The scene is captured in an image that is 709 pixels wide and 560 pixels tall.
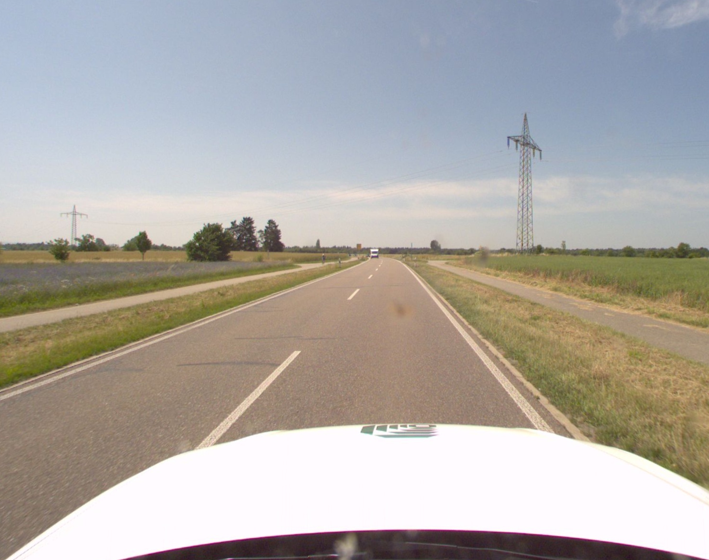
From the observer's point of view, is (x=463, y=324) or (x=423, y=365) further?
(x=463, y=324)

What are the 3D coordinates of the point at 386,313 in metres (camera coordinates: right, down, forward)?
(0.81, 0.79, 11.31)

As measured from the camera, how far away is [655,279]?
17.7 meters

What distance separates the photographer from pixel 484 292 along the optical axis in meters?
15.8

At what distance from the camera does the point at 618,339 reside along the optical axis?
7.57 m

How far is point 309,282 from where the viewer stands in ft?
81.5

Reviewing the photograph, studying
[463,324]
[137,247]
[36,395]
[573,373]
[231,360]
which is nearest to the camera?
[573,373]

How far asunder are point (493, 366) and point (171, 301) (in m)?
13.2

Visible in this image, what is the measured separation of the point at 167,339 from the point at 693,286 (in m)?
15.1

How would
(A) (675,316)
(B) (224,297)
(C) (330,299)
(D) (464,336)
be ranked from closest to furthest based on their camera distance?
(D) (464,336) < (A) (675,316) < (C) (330,299) < (B) (224,297)

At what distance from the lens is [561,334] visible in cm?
743

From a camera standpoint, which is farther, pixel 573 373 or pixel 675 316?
pixel 675 316

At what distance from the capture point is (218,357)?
7.15 meters

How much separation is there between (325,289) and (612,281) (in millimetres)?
12064

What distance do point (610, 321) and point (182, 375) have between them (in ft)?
32.4

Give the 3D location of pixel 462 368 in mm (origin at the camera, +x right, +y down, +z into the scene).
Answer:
(1419, 1124, 5998)

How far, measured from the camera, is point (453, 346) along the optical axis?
7.36 m

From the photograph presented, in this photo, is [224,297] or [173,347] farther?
[224,297]

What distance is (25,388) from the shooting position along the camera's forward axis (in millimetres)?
5996

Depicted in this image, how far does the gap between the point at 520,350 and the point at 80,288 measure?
58.4 ft

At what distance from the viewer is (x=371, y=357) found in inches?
268

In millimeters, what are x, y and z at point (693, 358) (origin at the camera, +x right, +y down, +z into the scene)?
(5023, 1154, 6515)

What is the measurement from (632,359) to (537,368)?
1.36 metres
